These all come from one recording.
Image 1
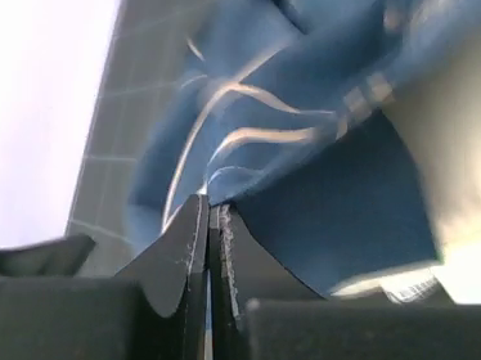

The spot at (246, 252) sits four inches from the camera.
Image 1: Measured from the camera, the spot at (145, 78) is twenty-nine inches away.
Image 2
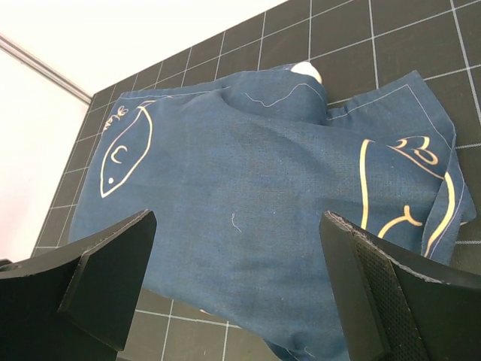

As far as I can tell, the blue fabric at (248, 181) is fourteen inches from the camera.
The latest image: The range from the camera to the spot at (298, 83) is fifteen inches.
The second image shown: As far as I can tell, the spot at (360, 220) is twelve inches from the camera.
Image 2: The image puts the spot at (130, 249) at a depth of four inches.
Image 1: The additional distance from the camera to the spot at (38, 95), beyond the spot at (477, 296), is twenty-two inches.
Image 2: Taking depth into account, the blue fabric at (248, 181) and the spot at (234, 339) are eight inches apart.
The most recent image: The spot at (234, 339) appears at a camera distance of fifteen inches.
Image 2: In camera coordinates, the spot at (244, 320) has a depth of thirteen inches.
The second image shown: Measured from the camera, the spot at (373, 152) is twelve inches away.
